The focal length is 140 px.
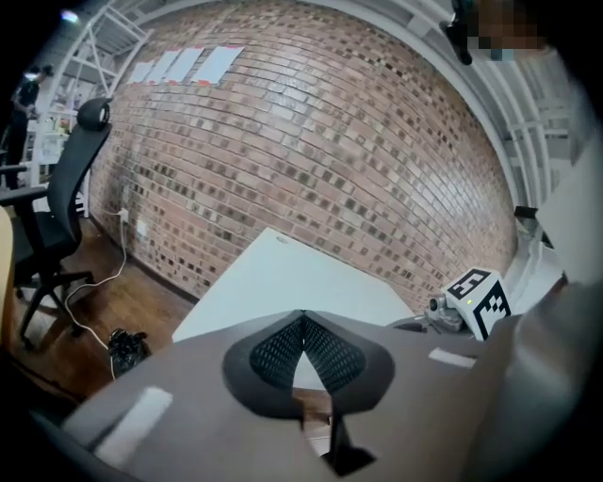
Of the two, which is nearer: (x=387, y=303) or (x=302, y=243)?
(x=387, y=303)

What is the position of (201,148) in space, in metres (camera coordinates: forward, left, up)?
(0.561, 0.509, 0.468)

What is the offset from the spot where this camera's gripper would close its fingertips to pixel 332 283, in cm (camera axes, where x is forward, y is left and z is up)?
(35.9, -9.9, -9.9)

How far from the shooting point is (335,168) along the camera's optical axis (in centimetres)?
62.0

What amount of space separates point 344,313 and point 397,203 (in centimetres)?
65.6

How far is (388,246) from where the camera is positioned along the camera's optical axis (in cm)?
74.5

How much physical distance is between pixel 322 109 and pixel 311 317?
810mm

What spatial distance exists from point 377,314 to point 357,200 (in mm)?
519

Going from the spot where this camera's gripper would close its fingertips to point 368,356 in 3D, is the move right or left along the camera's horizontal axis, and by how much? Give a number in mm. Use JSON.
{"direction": "right", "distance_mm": 20}

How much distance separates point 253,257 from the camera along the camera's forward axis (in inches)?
15.08

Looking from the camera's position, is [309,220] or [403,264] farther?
[403,264]

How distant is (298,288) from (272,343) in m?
0.30

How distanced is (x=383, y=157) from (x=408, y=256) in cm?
61.0

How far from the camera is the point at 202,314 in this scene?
0.17 meters

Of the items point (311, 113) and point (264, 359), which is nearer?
point (264, 359)

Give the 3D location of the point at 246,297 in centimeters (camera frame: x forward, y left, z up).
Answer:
(24.4, 10.2, -10.9)

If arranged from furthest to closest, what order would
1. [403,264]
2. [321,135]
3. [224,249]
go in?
1. [403,264]
2. [224,249]
3. [321,135]

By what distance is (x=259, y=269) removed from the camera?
0.35 meters

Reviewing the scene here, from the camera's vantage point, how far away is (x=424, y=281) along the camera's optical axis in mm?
846

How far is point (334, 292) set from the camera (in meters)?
0.43

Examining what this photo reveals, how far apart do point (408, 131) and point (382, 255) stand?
728 mm

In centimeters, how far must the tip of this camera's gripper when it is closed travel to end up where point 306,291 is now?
26.5

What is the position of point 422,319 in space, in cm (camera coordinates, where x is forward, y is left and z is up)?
(14.7, -17.1, -11.3)

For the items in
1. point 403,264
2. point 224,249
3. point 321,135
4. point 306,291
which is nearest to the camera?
point 306,291

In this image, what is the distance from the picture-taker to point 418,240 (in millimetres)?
743

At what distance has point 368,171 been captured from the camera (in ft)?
2.05

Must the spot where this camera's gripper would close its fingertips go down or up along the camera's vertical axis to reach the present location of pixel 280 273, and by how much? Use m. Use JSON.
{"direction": "down", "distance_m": 0.039}
